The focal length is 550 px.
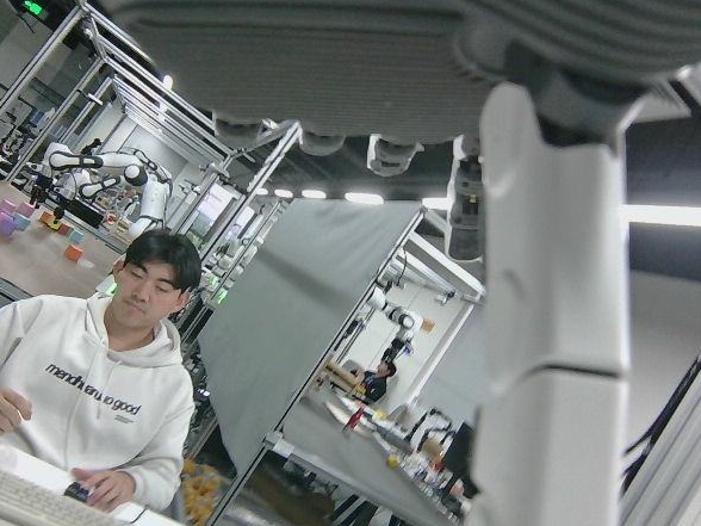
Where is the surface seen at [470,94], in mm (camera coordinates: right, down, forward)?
(23, -33, 108)

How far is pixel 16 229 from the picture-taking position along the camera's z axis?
2684mm

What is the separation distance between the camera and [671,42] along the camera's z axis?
0.255 ft

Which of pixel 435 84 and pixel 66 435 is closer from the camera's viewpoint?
pixel 435 84

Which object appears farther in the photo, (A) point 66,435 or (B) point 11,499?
(A) point 66,435

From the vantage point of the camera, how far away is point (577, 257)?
0.293 ft

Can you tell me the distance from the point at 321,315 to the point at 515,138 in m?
2.473

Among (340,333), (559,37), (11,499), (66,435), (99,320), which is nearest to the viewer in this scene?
(559,37)

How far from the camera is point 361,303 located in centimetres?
233.1

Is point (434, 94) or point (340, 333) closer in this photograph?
point (434, 94)

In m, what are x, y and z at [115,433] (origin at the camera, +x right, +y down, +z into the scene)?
(-0.572, 0.415, 1.327)

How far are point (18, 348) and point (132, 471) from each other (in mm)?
391

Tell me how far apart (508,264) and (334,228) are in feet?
10.142

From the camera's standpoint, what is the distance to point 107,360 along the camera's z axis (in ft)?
4.467

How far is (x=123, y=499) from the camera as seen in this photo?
109.8 cm

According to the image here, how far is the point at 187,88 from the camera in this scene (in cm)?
11.2

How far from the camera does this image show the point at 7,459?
3.283 ft

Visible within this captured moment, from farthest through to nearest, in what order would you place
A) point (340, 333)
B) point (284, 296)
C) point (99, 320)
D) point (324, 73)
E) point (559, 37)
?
point (284, 296)
point (340, 333)
point (99, 320)
point (324, 73)
point (559, 37)

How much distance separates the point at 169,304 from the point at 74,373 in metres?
0.273

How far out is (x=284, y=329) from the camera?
2833 millimetres

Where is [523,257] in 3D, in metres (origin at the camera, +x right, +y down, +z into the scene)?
(0.029, -0.001, 0.093)

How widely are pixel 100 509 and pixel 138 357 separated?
1.454 feet

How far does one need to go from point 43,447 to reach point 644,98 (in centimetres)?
143.0
